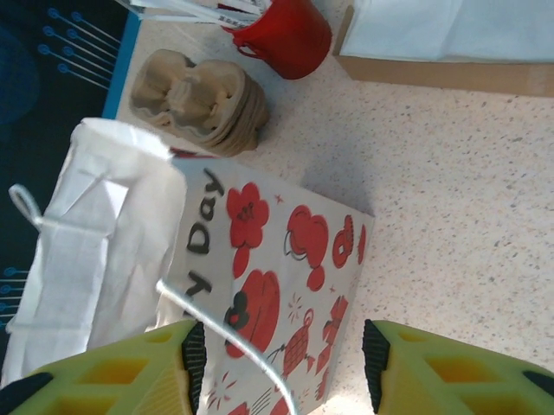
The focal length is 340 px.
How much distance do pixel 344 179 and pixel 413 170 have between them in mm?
77

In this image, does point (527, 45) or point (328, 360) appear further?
point (328, 360)

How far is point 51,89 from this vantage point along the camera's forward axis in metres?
0.680

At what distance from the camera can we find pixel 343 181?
1.294 feet

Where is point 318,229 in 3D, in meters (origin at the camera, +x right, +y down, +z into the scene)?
(0.031, 0.015, 0.267)

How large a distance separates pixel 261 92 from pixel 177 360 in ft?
1.296

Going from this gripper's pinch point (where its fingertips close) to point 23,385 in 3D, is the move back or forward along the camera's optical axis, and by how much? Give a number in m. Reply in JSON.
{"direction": "back", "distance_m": 0.032}

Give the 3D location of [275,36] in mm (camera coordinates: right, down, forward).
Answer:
(-3, -196, 378)

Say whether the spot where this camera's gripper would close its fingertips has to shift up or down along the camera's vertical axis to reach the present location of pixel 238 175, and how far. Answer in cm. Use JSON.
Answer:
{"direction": "up", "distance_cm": 5.5}

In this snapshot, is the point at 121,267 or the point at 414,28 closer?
the point at 121,267

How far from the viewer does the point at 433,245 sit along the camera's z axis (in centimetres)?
32.9

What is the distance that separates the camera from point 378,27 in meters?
0.350

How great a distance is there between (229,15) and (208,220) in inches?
11.91

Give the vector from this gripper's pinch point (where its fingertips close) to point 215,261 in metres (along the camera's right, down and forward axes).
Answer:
(-0.033, -0.009, 0.081)

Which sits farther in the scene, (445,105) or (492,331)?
(445,105)

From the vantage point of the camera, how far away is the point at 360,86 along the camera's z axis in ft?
1.316

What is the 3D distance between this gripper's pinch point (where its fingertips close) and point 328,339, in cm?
24.1

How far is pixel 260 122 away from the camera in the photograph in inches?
17.93

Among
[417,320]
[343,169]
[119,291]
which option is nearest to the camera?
[119,291]

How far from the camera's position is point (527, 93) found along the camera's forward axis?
30.0 cm

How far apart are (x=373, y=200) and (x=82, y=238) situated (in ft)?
0.914

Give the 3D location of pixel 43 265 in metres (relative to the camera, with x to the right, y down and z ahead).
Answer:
(-0.160, 0.037, 0.229)

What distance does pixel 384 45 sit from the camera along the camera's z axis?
34.1 cm

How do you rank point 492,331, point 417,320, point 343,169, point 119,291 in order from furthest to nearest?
point 343,169
point 417,320
point 492,331
point 119,291

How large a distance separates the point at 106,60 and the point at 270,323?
775 millimetres

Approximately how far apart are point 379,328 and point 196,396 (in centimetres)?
5.0

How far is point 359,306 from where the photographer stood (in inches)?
14.17
